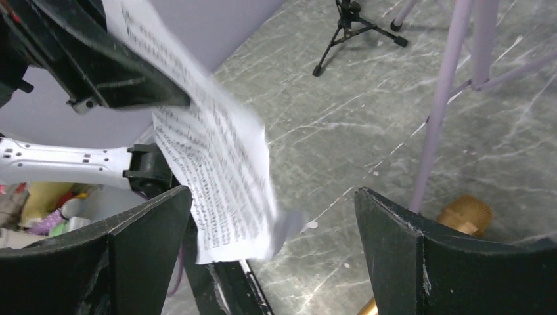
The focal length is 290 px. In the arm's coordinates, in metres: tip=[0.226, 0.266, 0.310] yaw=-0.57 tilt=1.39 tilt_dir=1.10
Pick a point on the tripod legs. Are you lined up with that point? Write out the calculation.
Tripod legs: pixel (439, 98)
Spot straight below the gripper: (388, 263)
Error right in the picture ~ 0.101 m
Error up in the picture ~ 0.126 m
Picture right, in the arm's axes = (cos(yaw), sin(yaw)) = (cos(-0.57), sin(-0.57)) = (0.842, -0.540)
Picture up, in the arm's axes = (-sin(yaw), cos(yaw)) = (0.540, 0.842)
Move = error right * picture right + error up * picture up = 0.101 * (0.842, -0.540) + 0.126 * (0.540, 0.842) = (0.153, 0.052) m
New position = tip + move = (0.226, 0.266) + (0.153, 0.052) = (0.379, 0.318) m
Length of the move = sqrt(0.153**2 + 0.052**2) = 0.162 m
Lined up (within 0.02 m)? 0.162 >= 0.02, so no
